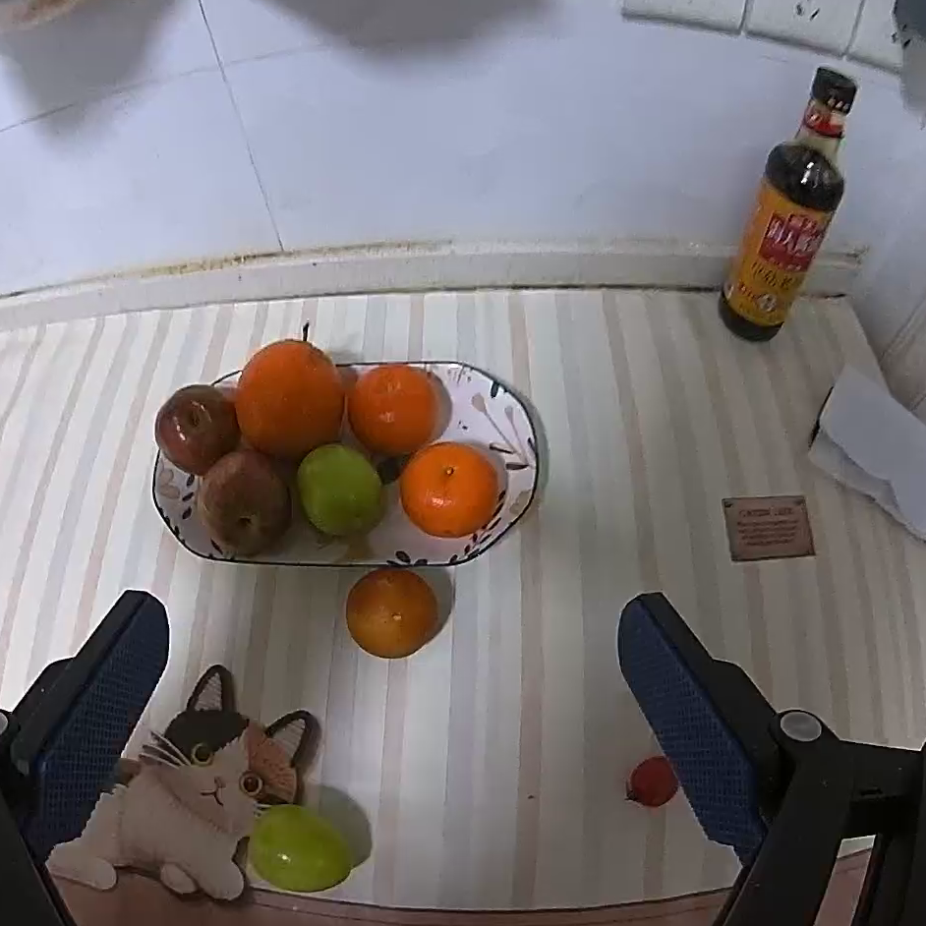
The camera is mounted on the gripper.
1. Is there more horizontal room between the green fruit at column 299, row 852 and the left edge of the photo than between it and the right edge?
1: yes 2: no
2: no
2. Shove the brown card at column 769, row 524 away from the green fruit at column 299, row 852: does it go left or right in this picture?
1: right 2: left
1: right
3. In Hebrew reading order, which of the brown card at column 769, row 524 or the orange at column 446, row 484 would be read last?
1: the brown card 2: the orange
2: the orange
